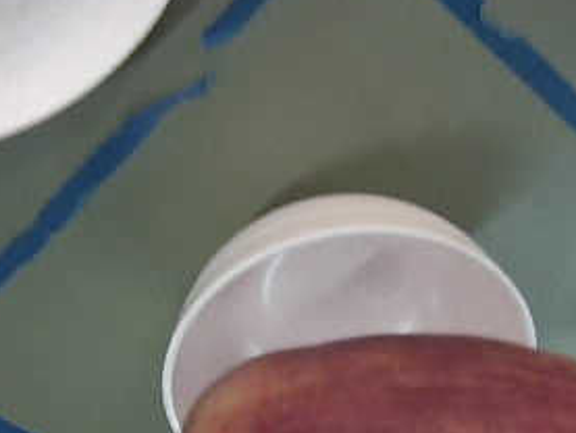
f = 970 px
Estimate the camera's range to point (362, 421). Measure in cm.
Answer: It's about 12.7 cm away.
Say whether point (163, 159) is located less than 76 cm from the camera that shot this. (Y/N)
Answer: Y
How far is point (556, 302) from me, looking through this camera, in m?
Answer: Around 0.366 m.
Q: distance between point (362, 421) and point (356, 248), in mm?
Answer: It comes to 219 mm.
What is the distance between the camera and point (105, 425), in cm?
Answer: Estimated at 38.3 cm.
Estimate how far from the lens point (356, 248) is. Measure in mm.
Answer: Roughly 345 mm from the viewpoint.
